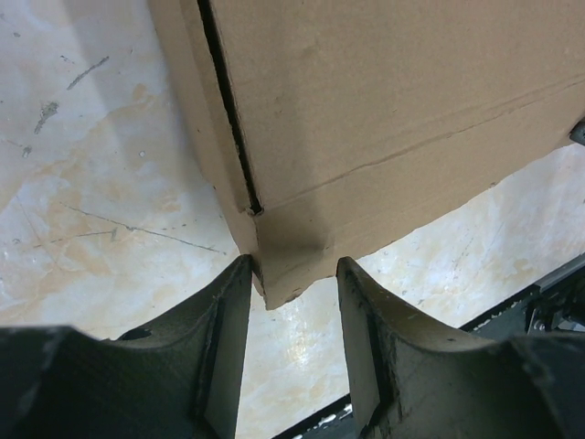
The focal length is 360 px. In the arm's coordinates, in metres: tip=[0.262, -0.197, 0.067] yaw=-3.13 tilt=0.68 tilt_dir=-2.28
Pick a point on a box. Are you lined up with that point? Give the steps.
Box: pixel (345, 121)
Going straight down, the gripper lands at: (299, 265)
Offset right in the picture ≈ 0.015 m
Offset up in the picture ≈ 0.059 m
Picture right, in the arm's axes = (cos(yaw), sin(yaw)) = (cos(-3.13), sin(-3.13)) = (-1.000, -0.012)
Picture up, in the arm's axes = (-sin(yaw), cos(yaw)) = (0.012, -1.000)
Move = offset right × picture right + offset up × picture up = 0.015 × (-1.000, -0.012) + 0.059 × (0.012, -1.000) = (-0.014, -0.059) m
Goal = tip + move = (0.262, -0.197) + (-0.014, -0.059) = (0.248, -0.256) m
Distance to move = √((-0.014)² + (-0.059)²) = 0.061 m
Lined up (within 0.02 m)? 0.061 ≥ 0.02, so no
